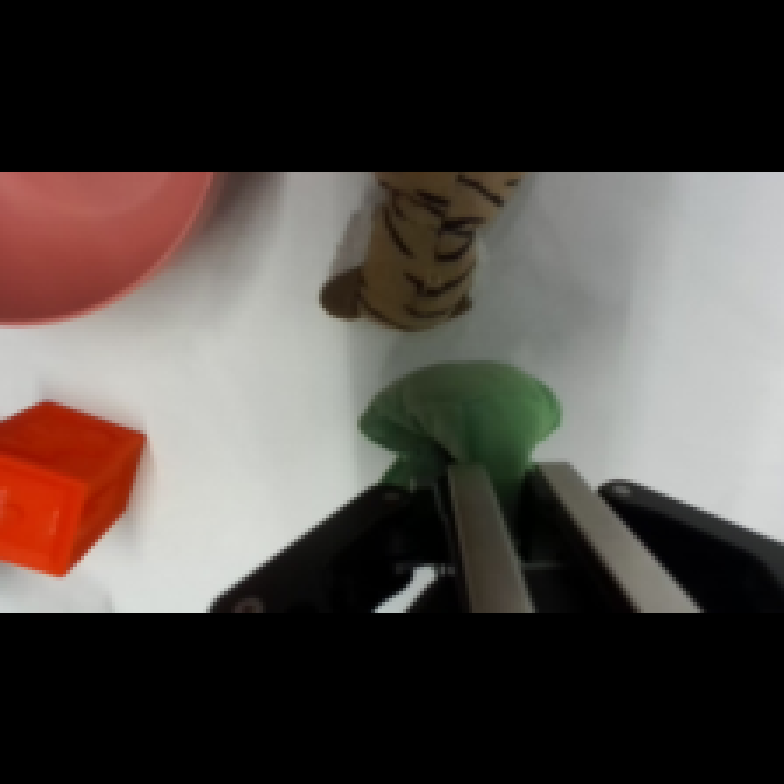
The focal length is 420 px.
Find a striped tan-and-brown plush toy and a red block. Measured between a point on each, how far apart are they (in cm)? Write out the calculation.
Striped tan-and-brown plush toy: at (418, 271), depth ≈ 14.7 cm
Red block: at (68, 477), depth ≈ 18.9 cm
Difference across the image ≈ 17.3 cm
Depth difference = 18.9 − 14.7 = 4.2 cm
Total distance = √(difference across the image² + depth difference²) = √(17.3² + 4.2²) = 17.8 cm
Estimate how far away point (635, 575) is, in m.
0.074
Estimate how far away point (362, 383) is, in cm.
22.3
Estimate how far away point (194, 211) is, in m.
0.136
